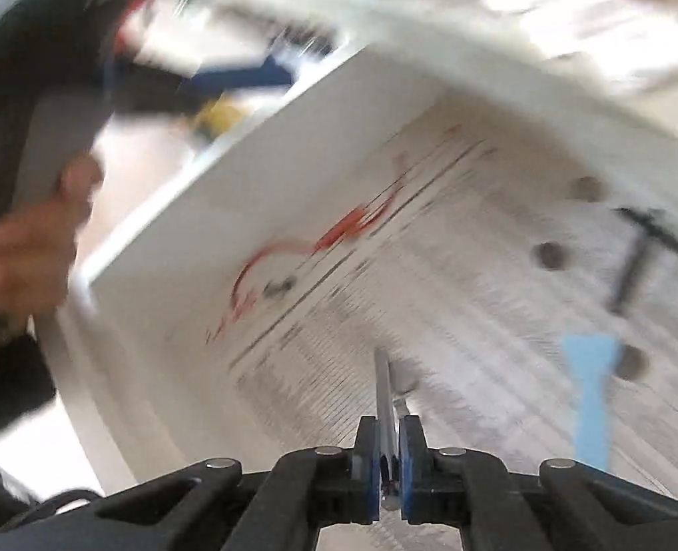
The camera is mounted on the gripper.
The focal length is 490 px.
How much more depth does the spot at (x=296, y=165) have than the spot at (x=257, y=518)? Something like 197 mm.
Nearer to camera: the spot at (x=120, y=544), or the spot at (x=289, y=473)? The spot at (x=120, y=544) is closer.
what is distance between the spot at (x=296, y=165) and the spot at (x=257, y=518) approx 219 mm
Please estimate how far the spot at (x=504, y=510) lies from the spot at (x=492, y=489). Straight line: 8 mm.
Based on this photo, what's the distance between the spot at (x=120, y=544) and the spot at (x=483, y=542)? Best guess: 51 mm.
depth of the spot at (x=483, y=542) The depth is 60 mm.
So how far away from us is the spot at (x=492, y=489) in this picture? Somewhere near 75 mm.
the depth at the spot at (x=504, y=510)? I'd estimate 67 mm.
